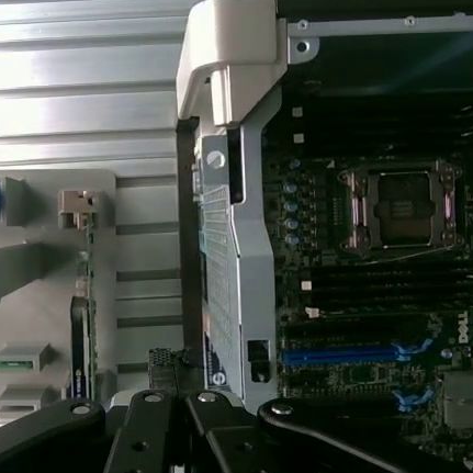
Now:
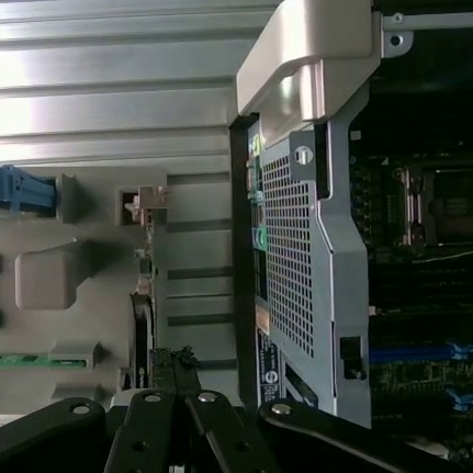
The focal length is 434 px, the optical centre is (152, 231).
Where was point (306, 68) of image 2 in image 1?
[217, 74]
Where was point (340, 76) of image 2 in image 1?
[247, 82]
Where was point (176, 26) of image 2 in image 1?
[125, 30]
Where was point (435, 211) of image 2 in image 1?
[380, 213]
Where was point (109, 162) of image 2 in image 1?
[59, 165]
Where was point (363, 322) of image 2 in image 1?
[271, 325]
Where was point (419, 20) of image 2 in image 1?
[325, 27]
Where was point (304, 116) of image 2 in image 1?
[215, 122]
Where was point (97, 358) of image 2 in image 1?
[44, 359]
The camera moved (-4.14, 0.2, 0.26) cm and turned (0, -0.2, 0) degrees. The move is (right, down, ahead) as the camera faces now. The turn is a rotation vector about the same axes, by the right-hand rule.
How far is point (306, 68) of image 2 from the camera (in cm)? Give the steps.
Same point in image 1: (217, 74)
Lens distortion: small
With the camera's turn undone = (217, 74) rotated by (0, 0.2, 0) degrees = (219, 74)
Shift in x = 219 - 306 = -87 px
Pixels from centre = 219 - 152 = 67 px
Depth = (focal length * move right - pixels from centre * move ahead) / shift = (434 * (-4.14) - 67 * 0.26) / (-87) = (-1796.76 - 17.42) / (-87) = -1814.18 / (-87) = 20.9 cm
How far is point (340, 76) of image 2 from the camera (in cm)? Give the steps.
Same point in image 1: (247, 82)
Lens distortion: small
With the camera's turn undone = (247, 82) rotated by (0, 0.2, 0) degrees = (249, 82)
Shift in x = 249 - 340 = -91 px
Pixels from centre = 249 - 152 = 97 px
Depth = (focal length * move right - pixels from centre * move ahead) / shift = (434 * (-4.14) - 97 * 0.26) / (-91) = (-1796.76 - 25.22) / (-91) = -1821.98 / (-91) = 20.0 cm
